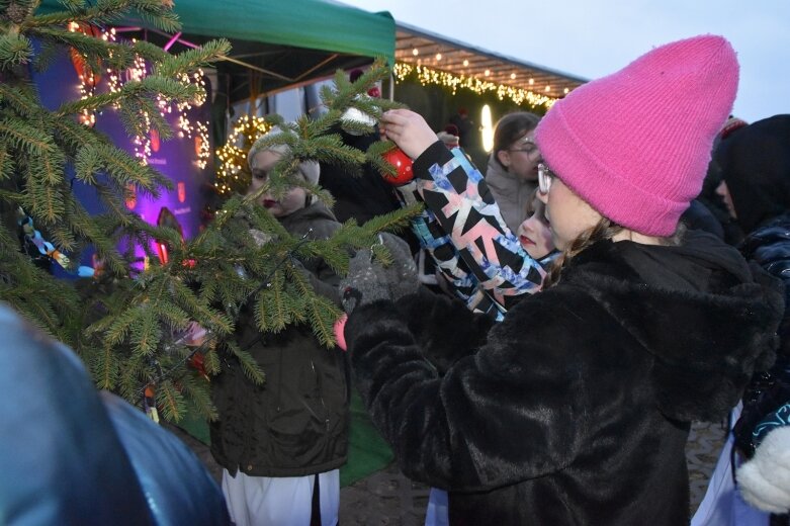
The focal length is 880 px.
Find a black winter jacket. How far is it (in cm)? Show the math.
Pixel: (289, 387)
Edge pixels: (269, 474), (320, 203)
Span in pixels = sqrt((320 - 269)^2 + (474 - 203)^2) = 276 px
Actual span: about 65.2 cm
Depth = focal length * actual span / span in pixels = 880 * 65.2 / 276 = 207.9 cm
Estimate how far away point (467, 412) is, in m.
1.22
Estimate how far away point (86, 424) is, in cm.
81.5
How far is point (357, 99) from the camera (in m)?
1.52
